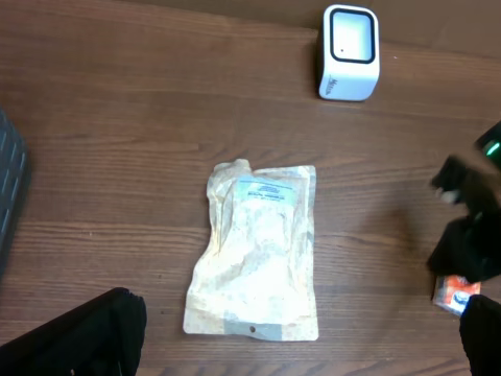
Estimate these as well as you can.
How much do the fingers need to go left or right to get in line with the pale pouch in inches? Estimate: 2.3 inches to the left.
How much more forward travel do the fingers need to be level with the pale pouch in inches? 9.1 inches.
